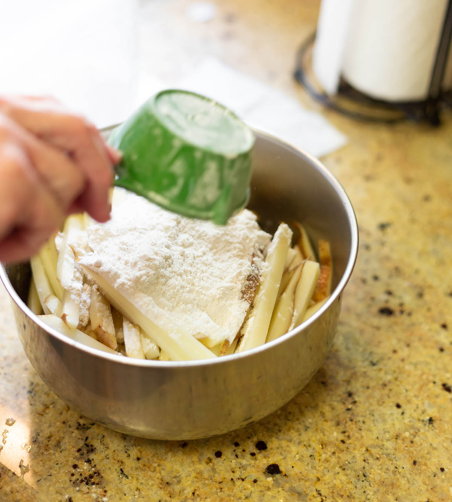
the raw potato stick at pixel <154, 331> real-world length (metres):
0.095
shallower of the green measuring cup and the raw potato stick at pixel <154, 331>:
green measuring cup
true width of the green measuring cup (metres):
0.071
